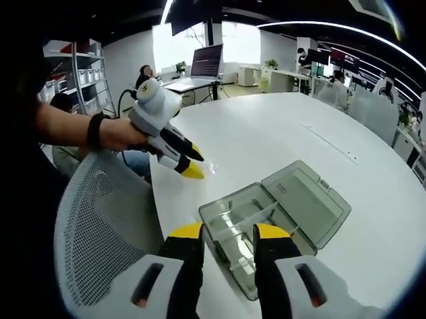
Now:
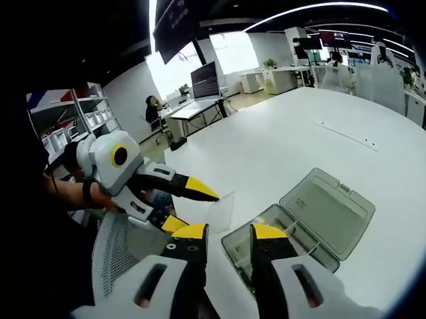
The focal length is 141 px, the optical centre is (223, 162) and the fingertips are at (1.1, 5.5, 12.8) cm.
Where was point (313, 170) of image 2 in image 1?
[297, 162]
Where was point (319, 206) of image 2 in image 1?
[298, 194]
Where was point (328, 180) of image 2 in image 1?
[310, 174]
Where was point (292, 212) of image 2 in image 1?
[273, 194]
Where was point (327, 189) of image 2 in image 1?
[305, 183]
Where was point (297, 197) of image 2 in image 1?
[278, 182]
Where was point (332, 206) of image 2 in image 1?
[310, 197]
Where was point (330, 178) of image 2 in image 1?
[312, 172]
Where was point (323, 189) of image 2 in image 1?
[301, 182]
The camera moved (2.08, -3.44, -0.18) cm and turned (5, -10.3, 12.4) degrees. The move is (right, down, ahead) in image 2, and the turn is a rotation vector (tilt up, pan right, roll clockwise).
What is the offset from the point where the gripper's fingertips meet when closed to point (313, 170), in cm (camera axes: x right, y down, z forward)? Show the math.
Match in image 1: (297, 162)
Lens distortion: too large to triangulate
Estimated depth ≈ 24.9 cm
Right of the camera ≈ 18.8 cm
Down from the camera ≈ 1.7 cm
From the fingertips = (right, down, depth) - fingertips = (18.8, 1.7, 24.9) - (1.1, 5.5, 12.8) = (17.7, -3.8, 12.1) cm
Between the fingers? no
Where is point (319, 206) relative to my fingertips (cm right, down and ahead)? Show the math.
Match in image 1: (298, 194)
Lens distortion: too large to triangulate
Estimated depth ≈ 19.7 cm
Right of the camera ≈ 16.8 cm
Down from the camera ≈ 7.8 cm
From the fingertips = (right, down, depth) - fingertips = (16.8, 7.8, 19.7) - (1.1, 5.5, 12.8) = (15.7, 2.3, 6.9) cm
Between the fingers? no
